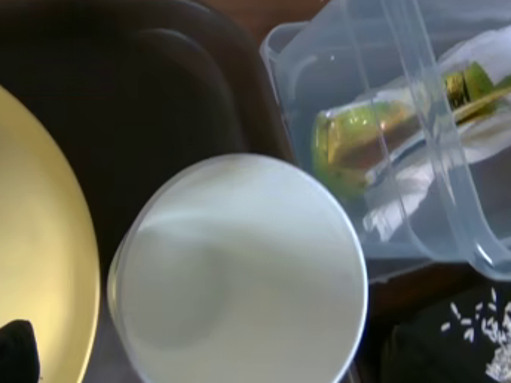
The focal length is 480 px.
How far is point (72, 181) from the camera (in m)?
0.188
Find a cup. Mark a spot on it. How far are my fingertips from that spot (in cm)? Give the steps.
Where the fingertips would meet: pixel (208, 347), depth ≈ 9.5 cm
Cup: pixel (207, 308), depth ≈ 19.7 cm
Forward = object depth - fingertip depth = 19.7 - 9.5 = 10.2 cm
Right of the fingertips ≈ -0.2 cm
Down from the fingertips ≈ 2.0 cm
Distance = sqrt(forward^2 + right^2 + down^2) = sqrt(10.2^2 + (-0.2)^2 + 2.0^2) = 10.4 cm
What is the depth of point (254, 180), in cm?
14.7
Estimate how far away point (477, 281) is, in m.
0.275
